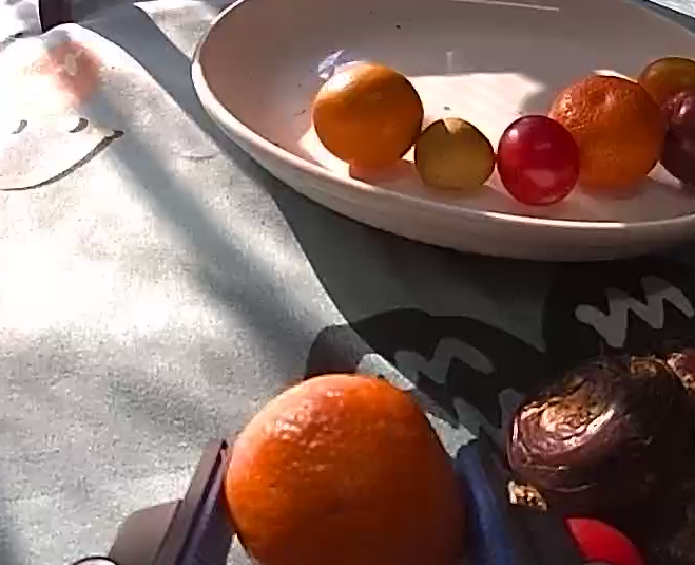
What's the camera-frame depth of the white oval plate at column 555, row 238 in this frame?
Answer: 17.2 cm.
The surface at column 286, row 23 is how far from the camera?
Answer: 30.6 cm.
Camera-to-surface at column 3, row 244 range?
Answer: 21.3 cm.
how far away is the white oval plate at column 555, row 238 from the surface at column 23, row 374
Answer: 15.8 cm.
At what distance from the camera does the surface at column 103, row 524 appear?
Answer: 14.4 cm.
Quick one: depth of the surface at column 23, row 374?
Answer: 17.4 cm.
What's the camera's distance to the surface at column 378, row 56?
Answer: 31.0 cm.
